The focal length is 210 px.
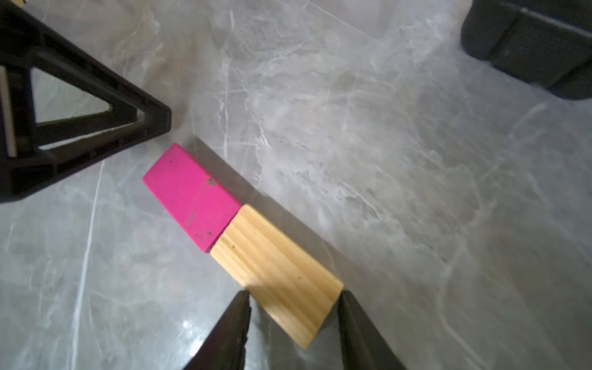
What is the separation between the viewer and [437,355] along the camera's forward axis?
8.8 centimetres

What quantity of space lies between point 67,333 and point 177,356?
0.070m

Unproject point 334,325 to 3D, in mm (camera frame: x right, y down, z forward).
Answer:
(19, 61, 97)

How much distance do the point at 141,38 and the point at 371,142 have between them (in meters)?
0.214

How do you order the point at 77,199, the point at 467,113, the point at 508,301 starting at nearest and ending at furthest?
1. the point at 508,301
2. the point at 467,113
3. the point at 77,199

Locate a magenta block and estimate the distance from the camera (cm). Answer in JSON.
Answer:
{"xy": [191, 195], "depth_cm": 11.2}

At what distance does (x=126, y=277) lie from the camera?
0.121 metres

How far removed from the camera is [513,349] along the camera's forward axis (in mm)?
84

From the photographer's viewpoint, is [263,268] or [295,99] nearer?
[263,268]

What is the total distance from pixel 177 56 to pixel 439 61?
0.628ft

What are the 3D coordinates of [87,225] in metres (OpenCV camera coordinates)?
(-0.136, 0.025, 0.136)

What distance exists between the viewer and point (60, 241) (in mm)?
136

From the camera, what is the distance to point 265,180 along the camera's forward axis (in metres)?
0.124

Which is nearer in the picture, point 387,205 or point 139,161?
point 387,205

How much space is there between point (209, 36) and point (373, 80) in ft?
0.444

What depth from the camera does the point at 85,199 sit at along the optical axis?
14.2cm

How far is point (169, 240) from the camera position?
0.123 metres

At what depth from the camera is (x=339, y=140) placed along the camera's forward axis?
12.4cm

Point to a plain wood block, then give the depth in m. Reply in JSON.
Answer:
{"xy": [278, 269], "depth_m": 0.093}
